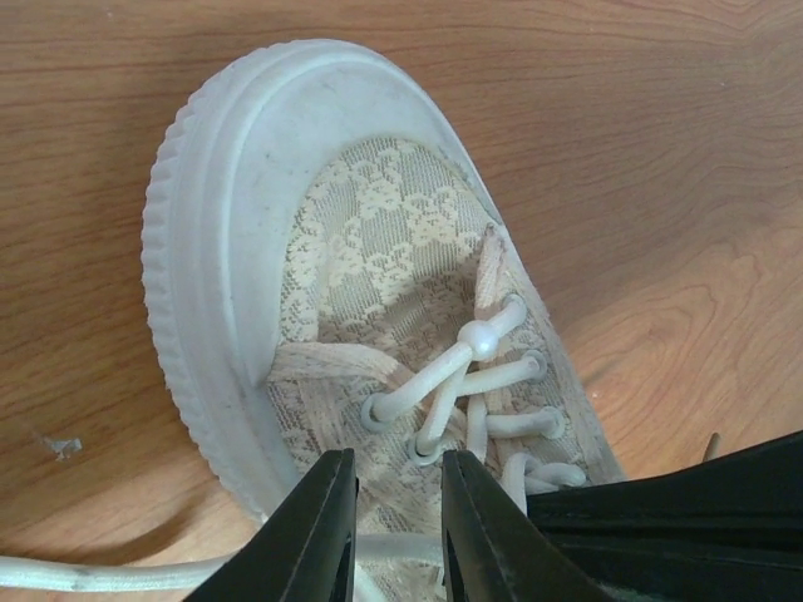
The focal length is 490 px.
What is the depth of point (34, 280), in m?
0.118
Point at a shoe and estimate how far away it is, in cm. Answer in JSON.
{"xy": [341, 297], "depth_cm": 12.3}
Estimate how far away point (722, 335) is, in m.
0.282
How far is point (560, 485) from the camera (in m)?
0.127
